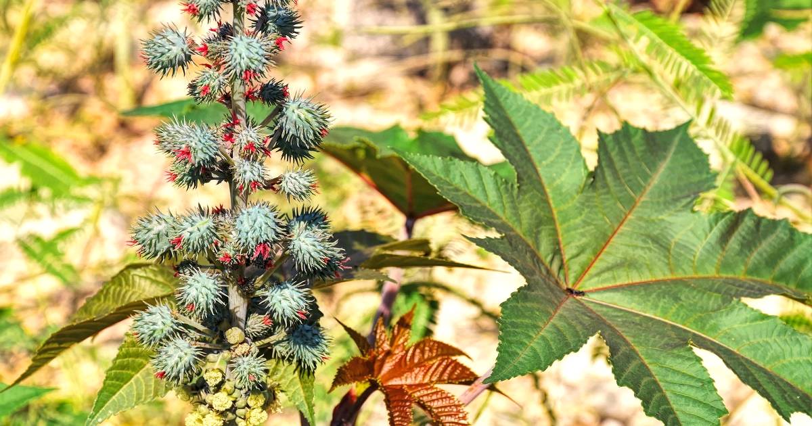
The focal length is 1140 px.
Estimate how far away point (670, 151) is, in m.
0.488
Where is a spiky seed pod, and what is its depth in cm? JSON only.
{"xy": [301, 128], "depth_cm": 37.0}
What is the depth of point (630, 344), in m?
0.427
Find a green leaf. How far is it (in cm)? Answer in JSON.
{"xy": [391, 166], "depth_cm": 52.7}
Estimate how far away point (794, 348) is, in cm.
43.0
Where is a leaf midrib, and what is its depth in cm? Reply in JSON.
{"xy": [545, 195], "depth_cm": 47.7}
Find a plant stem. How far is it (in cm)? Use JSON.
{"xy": [390, 287], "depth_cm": 52.0}
